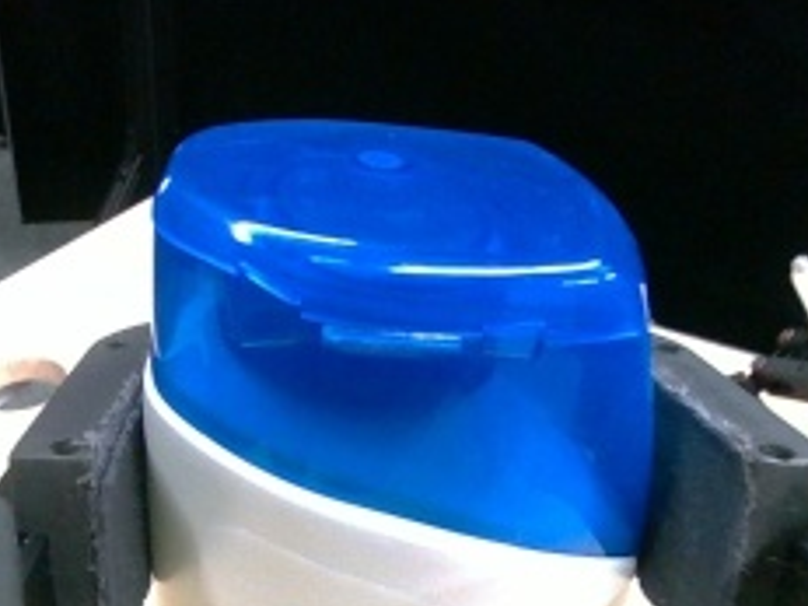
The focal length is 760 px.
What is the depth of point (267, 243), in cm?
6.8
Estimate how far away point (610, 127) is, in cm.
64.3
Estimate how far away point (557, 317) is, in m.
0.068
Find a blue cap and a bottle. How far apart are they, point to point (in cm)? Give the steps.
Blue cap: at (404, 313), depth ≈ 6.6 cm
Bottle: at (400, 369), depth ≈ 6.6 cm
Difference across the image ≈ 0.5 cm
Depth difference = 6.6 - 6.6 = 0.0 cm
Total distance = √(difference across the image² + depth difference²) = √(0.5² + 0.0²) = 0.5 cm
